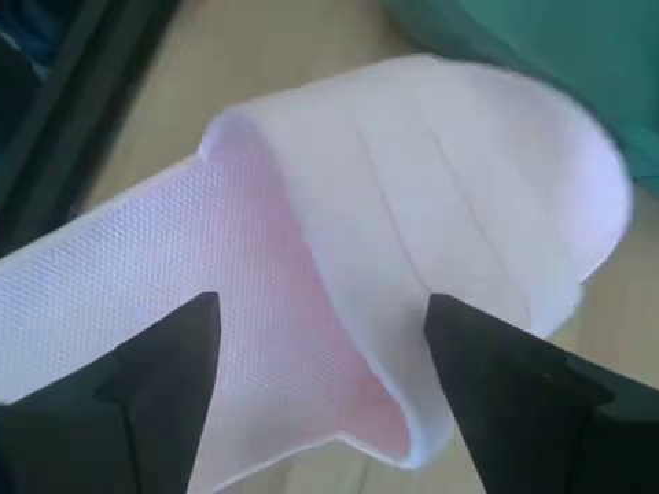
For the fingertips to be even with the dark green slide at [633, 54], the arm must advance 8.6 cm.
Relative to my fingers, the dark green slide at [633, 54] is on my right.
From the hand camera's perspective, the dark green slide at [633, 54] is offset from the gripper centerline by 6.5 cm up.
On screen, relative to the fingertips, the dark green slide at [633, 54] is higher.
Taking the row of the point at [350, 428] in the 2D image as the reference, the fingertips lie above it.
